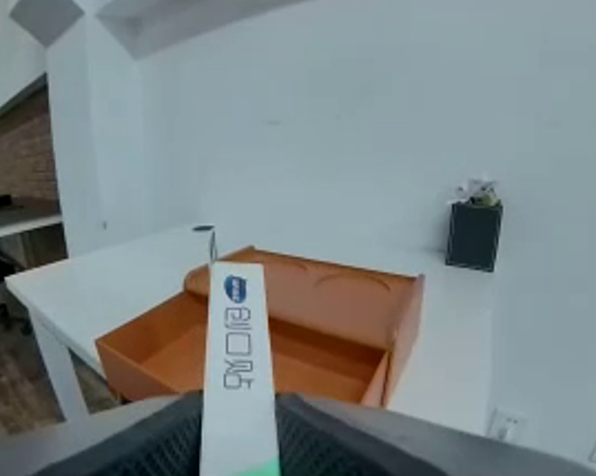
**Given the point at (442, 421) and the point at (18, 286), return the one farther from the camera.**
The point at (18, 286).

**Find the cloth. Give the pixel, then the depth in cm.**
No cloth in view, so I can't say.

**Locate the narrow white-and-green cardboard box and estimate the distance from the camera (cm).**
(240, 410), 10.2 centimetres

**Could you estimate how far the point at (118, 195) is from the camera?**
About 118.8 centimetres.

